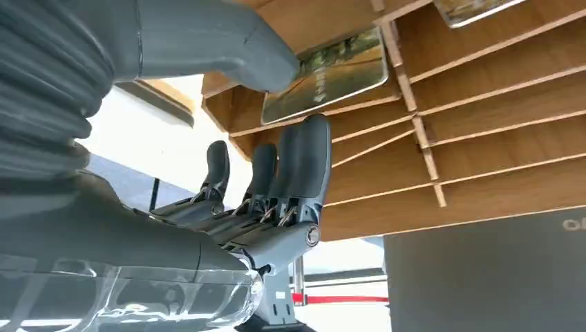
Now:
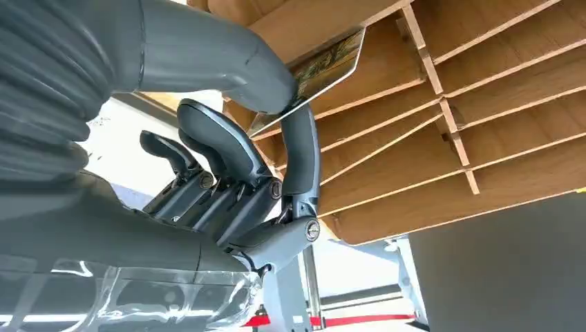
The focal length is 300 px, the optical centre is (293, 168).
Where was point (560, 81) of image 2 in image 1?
[529, 110]
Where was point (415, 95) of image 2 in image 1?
[391, 109]
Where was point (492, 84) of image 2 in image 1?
[467, 105]
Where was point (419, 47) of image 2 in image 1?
[396, 65]
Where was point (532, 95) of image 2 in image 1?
[501, 121]
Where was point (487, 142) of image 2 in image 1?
[457, 159]
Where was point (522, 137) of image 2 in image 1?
[490, 159]
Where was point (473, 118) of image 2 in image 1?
[445, 136]
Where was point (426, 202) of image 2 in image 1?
[397, 208]
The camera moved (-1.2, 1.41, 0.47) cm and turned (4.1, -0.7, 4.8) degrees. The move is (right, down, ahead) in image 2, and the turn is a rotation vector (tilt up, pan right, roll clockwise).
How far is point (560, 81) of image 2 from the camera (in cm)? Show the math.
Match in image 1: (529, 110)
Lens distortion: small
Without the rotation = (529, 110) rotated by (-4.1, 0.7, -4.8) degrees = (527, 112)
Parallax in x = 527 - 560 = -33 px
Pixels from centre = 527 - 293 = 234 px
Depth = (focal length * move right - pixels from centre * move ahead) / parallax = (300 * (-1.2) - 234 * 0.47) / (-33) = (-360 - 109.98) / (-33) = -469.98 / (-33) = 14.2 cm
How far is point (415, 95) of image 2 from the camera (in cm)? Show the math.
Match in image 1: (391, 109)
Lens distortion: small
Without the rotation = (391, 109) rotated by (-4.1, 0.7, -4.8) degrees = (389, 123)
Parallax in y = 123 - 95 = 28 px
Pixels from centre = 123 - 168 = -45 px
Depth = (focal length * move down - pixels from centre * move ahead) / parallax = (300 * 1.41 - (-45) * 0.47) / 28 = (423 - (-21.15)) / 28 = 444.15 / 28 = 15.9 cm
